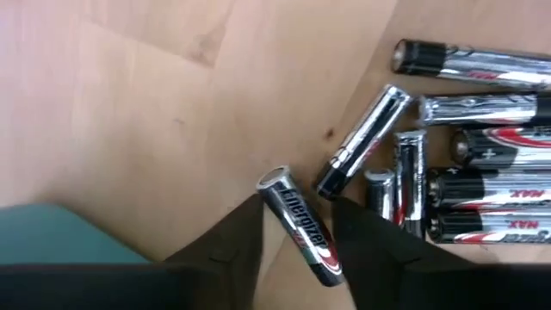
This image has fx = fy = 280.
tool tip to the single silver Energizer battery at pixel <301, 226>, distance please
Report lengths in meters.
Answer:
The fingertips are 0.015 m from the single silver Energizer battery at pixel <301, 226>.
